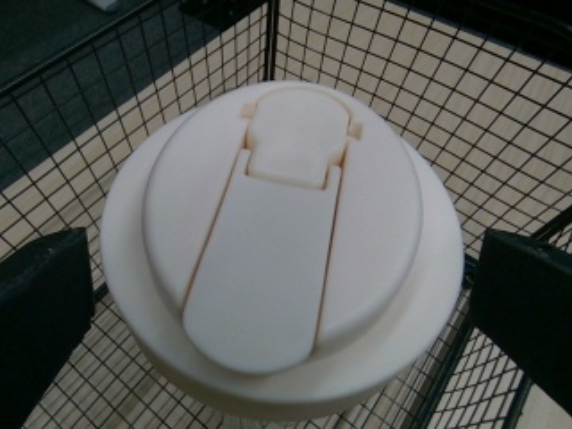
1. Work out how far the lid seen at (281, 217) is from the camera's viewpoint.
Roughly 7.3 cm from the viewpoint.
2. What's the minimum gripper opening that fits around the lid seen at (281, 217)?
I'd put it at 5.5 cm.
